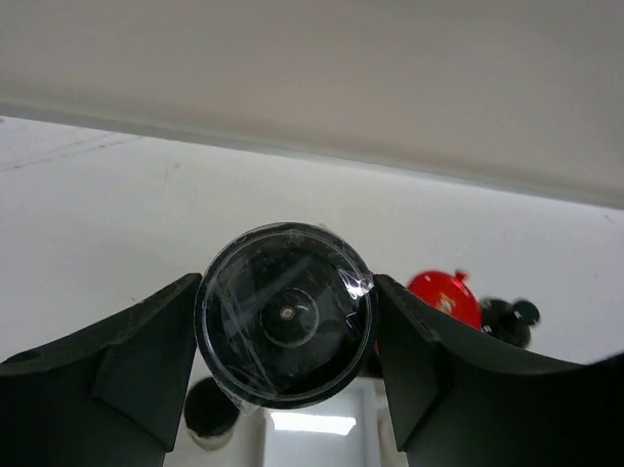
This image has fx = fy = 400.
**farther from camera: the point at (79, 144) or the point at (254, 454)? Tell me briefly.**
The point at (79, 144), it's more distant.

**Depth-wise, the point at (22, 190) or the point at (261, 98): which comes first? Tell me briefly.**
Looks like the point at (22, 190).

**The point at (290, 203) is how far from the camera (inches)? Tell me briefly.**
Its depth is about 20.9 inches.

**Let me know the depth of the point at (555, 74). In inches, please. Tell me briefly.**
The point at (555, 74) sits about 20.1 inches away.

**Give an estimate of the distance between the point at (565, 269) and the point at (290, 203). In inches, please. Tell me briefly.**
Estimated: 15.8 inches.

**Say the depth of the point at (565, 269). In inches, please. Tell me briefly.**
I'd say 22.6 inches.

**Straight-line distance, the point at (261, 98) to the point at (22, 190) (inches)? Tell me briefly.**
roughly 12.4 inches

